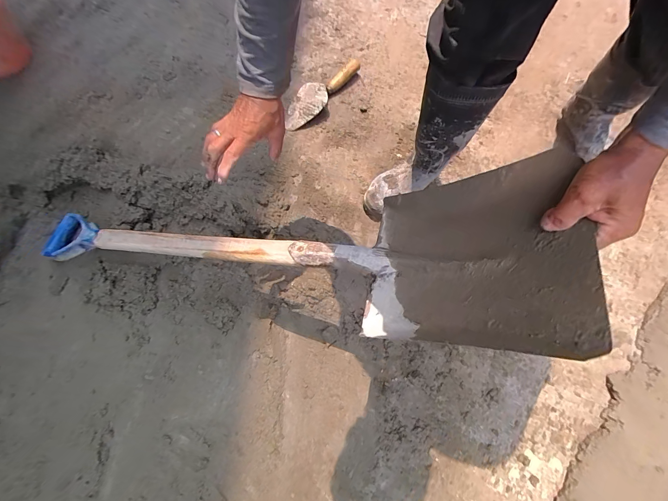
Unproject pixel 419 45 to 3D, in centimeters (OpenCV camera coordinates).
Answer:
(27.6, -66.2, 99.5)

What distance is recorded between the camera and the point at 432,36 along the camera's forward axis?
466 mm

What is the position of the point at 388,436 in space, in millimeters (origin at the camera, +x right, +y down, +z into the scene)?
(114, 391, 647)

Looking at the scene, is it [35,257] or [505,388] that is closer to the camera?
[505,388]

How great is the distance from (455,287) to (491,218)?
4.06 inches

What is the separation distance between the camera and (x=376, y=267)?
44.4 centimetres

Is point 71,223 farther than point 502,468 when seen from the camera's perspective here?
Yes

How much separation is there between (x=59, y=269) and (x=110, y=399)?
0.344m

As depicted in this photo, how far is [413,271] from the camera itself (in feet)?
1.425

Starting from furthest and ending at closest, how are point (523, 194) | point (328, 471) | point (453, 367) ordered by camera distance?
point (453, 367) → point (328, 471) → point (523, 194)

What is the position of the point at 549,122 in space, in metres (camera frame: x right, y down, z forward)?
(0.660, -0.390, 0.942)

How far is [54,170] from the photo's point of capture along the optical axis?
2.438ft

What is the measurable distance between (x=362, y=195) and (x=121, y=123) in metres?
0.720

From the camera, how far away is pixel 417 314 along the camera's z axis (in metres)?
0.407

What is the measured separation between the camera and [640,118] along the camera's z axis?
0.295m

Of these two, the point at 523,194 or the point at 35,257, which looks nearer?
the point at 523,194

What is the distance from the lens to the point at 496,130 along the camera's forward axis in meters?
0.949

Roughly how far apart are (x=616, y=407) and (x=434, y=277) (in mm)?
641

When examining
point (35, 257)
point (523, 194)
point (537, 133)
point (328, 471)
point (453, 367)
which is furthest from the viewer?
point (537, 133)

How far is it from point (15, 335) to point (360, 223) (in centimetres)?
84.5

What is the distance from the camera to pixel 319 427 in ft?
2.169

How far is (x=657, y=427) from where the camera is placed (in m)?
0.672

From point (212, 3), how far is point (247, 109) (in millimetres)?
939
